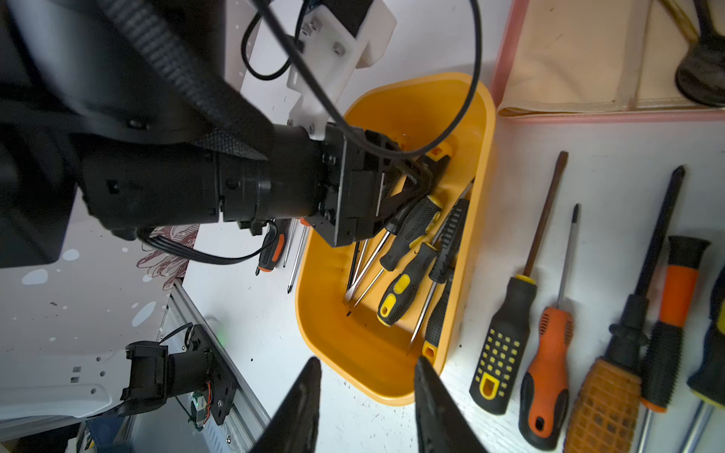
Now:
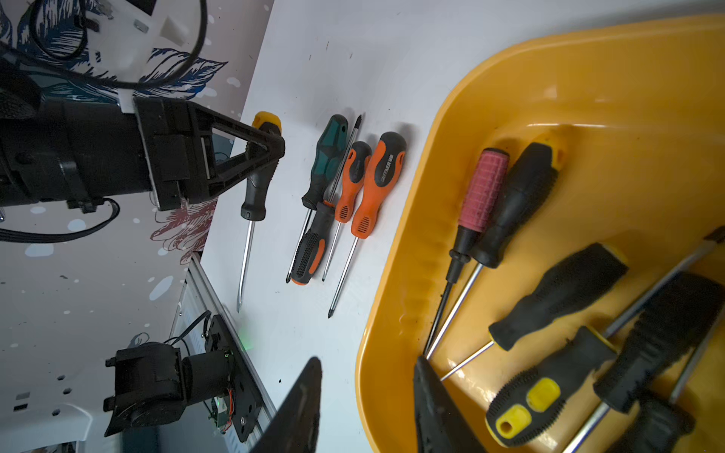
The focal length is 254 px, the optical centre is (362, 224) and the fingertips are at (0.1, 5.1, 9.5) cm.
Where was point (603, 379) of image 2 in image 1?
[432, 269]
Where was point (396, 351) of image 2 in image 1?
[326, 289]
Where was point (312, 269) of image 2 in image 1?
[275, 257]
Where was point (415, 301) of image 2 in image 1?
[341, 255]
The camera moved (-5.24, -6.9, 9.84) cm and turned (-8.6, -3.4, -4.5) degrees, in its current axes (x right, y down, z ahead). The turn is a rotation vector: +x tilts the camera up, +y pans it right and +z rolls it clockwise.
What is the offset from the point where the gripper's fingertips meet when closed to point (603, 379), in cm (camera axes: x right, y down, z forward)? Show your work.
Match in image 1: (432, 269)
Lens distortion: small
Without the rotation = (432, 269) rotated by (8.6, 3.4, 4.5) degrees = (445, 237)
Shift in x = 445 - 603 = -158 px
Pixels from centre = 445 - 362 = 83 px
Depth = (focal length * move right - pixels from centre * move ahead) / shift = (254 * (-5.24) - 83 * 9.84) / (-158) = (-1330.96 - 816.72) / (-158) = -2147.68 / (-158) = 13.6 cm
Right of the camera: about 12.9 cm
Down from the camera: about 7.8 cm
From the fingertips = (right, down, depth) - fingertips = (12.9, 7.8, 13.6) - (0.1, 5.1, 9.5) = (12.8, 2.7, 4.1) cm
Would the fingertips close on that exact spot? no
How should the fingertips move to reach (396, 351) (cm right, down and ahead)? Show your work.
Match in image 1: (326, 289)
Lens distortion: small
Without the rotation = (326, 289) rotated by (8.6, 3.4, 4.5) degrees = (339, 247)
Shift in y = 247 - 351 = -104 px
Pixels from centre = 247 - 224 = 23 px
Depth = (focal length * move down - pixels from centre * move ahead) / shift = (254 * (-6.9) - 23 * 9.84) / (-104) = (-1752.6 - 226.32) / (-104) = -1978.92 / (-104) = 19.0 cm
Right of the camera: about 2.5 cm
Down from the camera: about 8.9 cm
From the fingertips = (right, down, depth) - fingertips = (2.5, 8.9, 19.0) - (0.1, 5.1, 9.5) = (2.4, 3.8, 9.5) cm
Would the fingertips close on that exact spot? no
